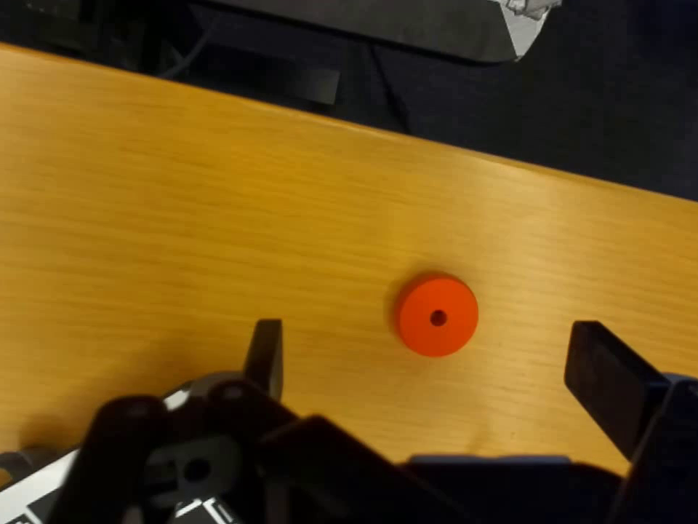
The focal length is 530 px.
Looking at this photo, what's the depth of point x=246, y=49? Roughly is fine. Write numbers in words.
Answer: one thousand ninety-five millimetres
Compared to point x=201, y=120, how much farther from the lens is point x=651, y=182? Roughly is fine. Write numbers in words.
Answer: one thousand twenty-nine millimetres
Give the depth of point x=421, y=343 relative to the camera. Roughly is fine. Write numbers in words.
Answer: two hundred thirty-six millimetres
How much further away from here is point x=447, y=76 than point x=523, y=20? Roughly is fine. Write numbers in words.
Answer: nine hundred millimetres
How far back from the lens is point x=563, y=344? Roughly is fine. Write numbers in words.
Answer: two hundred fifty-seven millimetres
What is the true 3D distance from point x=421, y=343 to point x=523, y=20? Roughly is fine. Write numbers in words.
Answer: one hundred sixty millimetres
